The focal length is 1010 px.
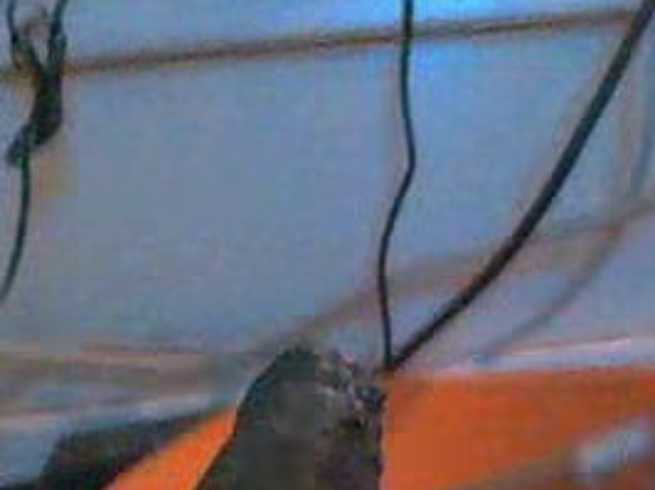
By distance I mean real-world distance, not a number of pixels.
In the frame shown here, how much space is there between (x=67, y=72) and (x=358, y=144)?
0.131 metres

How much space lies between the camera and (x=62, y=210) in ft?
1.572

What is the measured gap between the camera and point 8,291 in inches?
19.21

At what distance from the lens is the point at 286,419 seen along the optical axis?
0.086 m

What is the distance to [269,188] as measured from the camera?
47.1 cm

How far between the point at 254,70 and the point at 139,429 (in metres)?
0.171

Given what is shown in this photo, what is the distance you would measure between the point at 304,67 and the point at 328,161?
1.70 inches

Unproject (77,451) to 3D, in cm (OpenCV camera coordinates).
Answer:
(-10.9, 9.3, 45.8)

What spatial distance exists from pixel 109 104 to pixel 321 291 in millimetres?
126

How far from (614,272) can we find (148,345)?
229mm

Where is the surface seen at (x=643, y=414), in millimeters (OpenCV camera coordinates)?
(109, 59, 328)

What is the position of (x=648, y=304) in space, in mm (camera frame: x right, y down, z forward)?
(162, 30, 486)

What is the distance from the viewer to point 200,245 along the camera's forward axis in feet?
1.569

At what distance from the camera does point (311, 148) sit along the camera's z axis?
1.530 ft

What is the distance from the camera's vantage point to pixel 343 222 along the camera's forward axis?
471 millimetres

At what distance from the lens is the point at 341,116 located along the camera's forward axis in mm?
463

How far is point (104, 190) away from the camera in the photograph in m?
0.476

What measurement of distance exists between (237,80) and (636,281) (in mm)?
215
